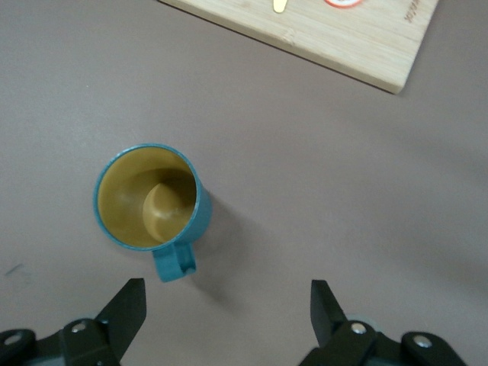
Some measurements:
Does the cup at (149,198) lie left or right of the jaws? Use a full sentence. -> Relative to my fingers, the cup at (149,198) is on my left.
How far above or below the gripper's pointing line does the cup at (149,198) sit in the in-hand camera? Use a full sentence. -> In the gripper's frame, the cup at (149,198) sits relative to its pointing line, up or down, at 3.5 cm up.
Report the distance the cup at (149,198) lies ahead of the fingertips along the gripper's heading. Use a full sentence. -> Counting only the direction the gripper points, the cup at (149,198) is ahead of the jaw tips by 15.6 cm.
